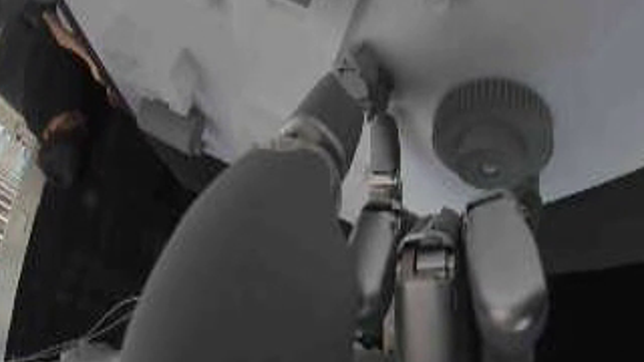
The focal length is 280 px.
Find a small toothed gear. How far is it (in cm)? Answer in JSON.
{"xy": [492, 129], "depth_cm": 10.5}
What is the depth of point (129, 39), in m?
0.151
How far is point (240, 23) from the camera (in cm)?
11.9
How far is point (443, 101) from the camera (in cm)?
12.0
